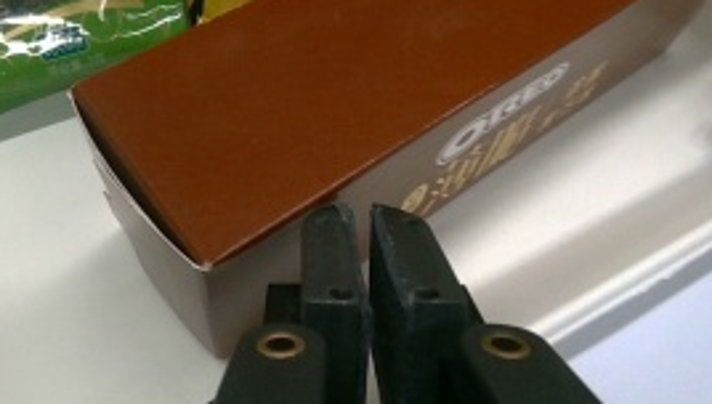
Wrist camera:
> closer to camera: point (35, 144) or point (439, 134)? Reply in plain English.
Between point (35, 144) and point (439, 134), the one closer to the camera is point (439, 134).
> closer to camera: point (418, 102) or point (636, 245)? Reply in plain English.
Between point (418, 102) and point (636, 245), the one closer to the camera is point (418, 102).
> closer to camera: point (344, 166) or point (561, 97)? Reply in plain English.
Between point (344, 166) and point (561, 97), the one closer to the camera is point (344, 166).
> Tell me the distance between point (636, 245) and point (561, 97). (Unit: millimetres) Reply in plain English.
Point (636, 245) and point (561, 97) sit about 48 millimetres from each other.
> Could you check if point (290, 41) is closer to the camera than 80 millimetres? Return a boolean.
false
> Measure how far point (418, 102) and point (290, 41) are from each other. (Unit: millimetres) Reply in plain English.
The 3D distance between point (418, 102) and point (290, 41) comes to 25 millimetres.
